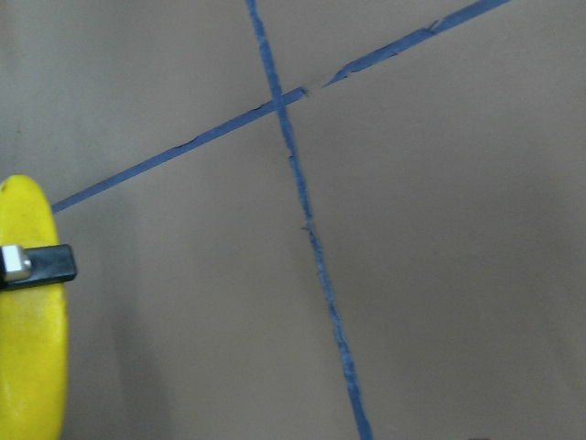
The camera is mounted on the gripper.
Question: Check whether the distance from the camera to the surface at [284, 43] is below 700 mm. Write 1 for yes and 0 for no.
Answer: 1

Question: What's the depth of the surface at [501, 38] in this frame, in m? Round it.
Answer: The camera is 0.29 m from the surface at [501, 38].

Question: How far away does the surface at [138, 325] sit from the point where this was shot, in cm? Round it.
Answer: 40 cm from the camera.

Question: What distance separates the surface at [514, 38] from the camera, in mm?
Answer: It's about 289 mm away.

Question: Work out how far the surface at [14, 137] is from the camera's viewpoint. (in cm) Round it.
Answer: Maybe 50 cm.

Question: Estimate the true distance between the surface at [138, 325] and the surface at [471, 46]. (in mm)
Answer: About 366 mm apart.

